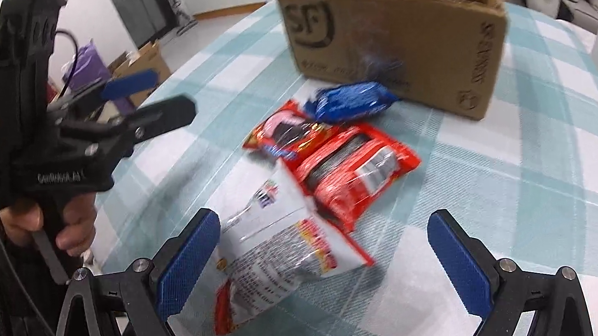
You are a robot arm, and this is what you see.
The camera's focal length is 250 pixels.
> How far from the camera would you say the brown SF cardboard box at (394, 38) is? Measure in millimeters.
177 mm
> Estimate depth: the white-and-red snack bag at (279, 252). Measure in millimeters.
112 mm
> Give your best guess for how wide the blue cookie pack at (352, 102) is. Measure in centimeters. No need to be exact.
3 cm
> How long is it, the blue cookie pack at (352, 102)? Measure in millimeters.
73 mm
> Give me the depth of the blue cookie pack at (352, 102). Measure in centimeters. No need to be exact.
19 cm
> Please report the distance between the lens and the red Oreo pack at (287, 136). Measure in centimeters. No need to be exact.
19 cm
